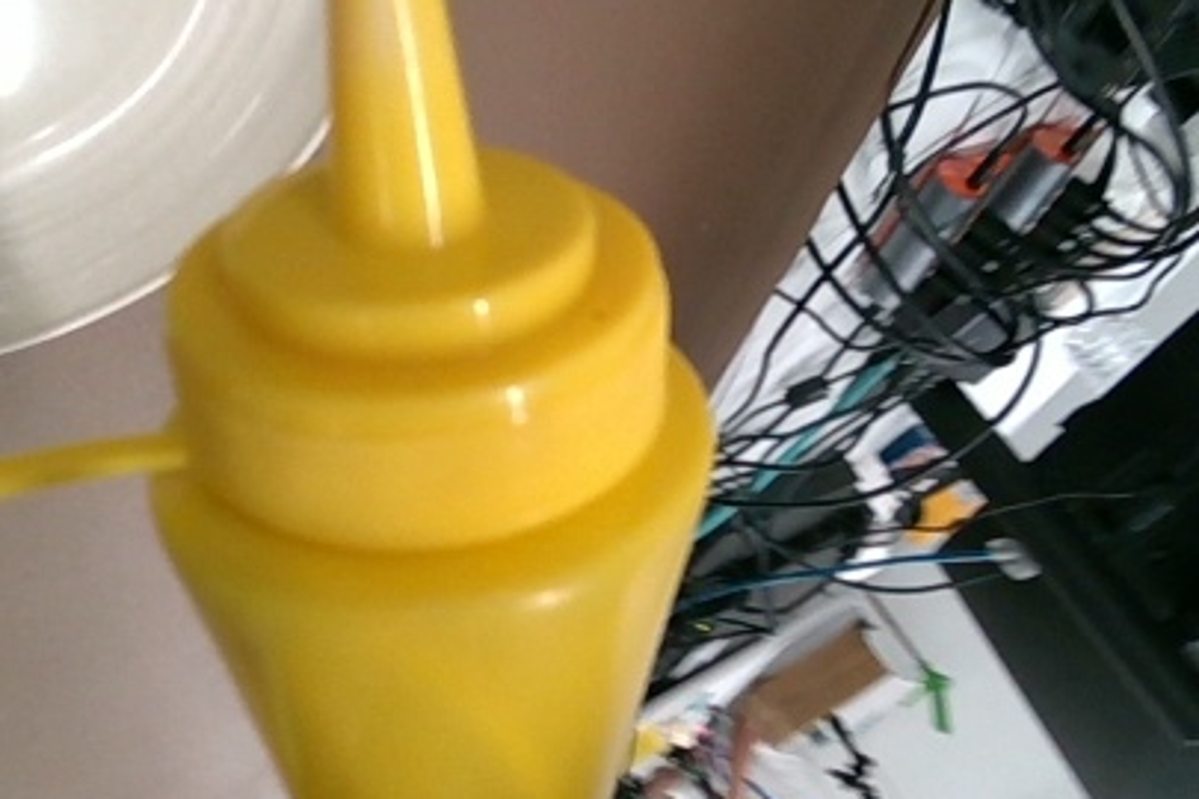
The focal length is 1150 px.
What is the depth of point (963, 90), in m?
0.537
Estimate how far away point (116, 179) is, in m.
0.287
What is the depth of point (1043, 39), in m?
0.499
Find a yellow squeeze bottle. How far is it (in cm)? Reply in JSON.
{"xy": [436, 498], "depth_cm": 7.4}
